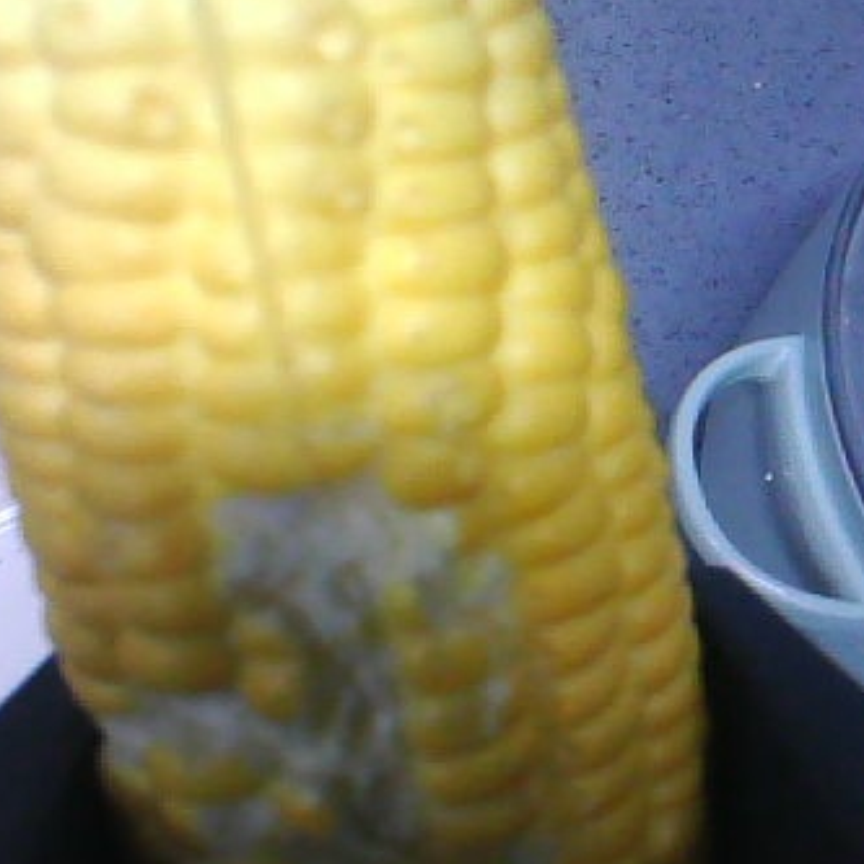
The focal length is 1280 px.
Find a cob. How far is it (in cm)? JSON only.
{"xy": [286, 289], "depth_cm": 7.7}
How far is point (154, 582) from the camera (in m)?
0.08
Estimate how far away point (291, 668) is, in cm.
8.2
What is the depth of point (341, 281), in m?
0.08
